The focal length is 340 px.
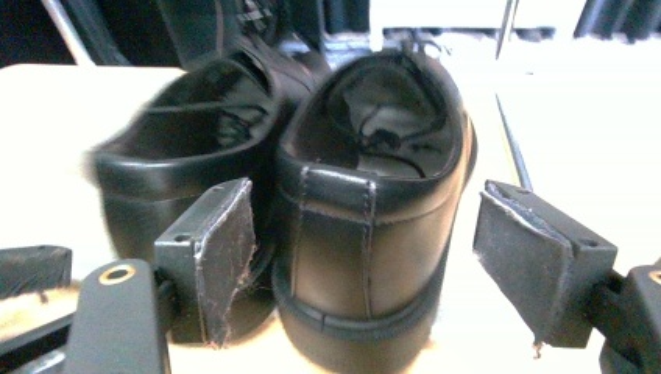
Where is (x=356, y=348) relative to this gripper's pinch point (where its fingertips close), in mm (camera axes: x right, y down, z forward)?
(2, 62, 31)

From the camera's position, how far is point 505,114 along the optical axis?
0.319m

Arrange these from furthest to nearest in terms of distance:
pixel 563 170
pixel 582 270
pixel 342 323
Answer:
1. pixel 563 170
2. pixel 342 323
3. pixel 582 270

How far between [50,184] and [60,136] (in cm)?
8.2

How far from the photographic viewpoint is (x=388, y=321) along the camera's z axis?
0.145 metres

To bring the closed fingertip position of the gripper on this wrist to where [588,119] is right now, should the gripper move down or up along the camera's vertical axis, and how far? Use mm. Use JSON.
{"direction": "up", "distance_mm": 68}

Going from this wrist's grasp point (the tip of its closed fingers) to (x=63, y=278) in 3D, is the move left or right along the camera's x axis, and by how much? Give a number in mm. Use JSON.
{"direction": "left", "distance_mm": 147}

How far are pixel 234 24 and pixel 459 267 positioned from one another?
1.471 m

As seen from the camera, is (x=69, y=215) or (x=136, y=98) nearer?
(x=69, y=215)

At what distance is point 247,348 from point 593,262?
0.531 ft

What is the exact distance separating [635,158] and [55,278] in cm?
39.9

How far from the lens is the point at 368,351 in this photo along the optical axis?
0.475 feet

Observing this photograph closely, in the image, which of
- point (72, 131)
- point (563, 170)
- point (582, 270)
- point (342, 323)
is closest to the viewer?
point (582, 270)

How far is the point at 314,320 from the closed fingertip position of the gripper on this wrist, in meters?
0.063

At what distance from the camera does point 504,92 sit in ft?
1.134

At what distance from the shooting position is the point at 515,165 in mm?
266

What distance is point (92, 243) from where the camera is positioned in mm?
240

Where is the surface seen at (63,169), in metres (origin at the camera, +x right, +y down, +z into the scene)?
(-0.241, -0.016, 0.304)

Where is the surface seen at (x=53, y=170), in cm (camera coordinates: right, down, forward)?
(-25.0, -1.4, 30.4)

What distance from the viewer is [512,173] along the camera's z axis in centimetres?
25.9

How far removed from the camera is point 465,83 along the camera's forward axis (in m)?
0.364

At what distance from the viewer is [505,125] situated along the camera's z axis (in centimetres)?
30.6

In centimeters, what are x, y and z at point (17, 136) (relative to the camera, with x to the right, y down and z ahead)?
(-32.7, -5.3, 35.3)

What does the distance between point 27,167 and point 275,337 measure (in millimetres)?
301

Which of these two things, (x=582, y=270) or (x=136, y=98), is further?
(x=136, y=98)

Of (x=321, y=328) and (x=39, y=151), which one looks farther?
(x=39, y=151)

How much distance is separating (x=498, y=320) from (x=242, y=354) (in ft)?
0.440
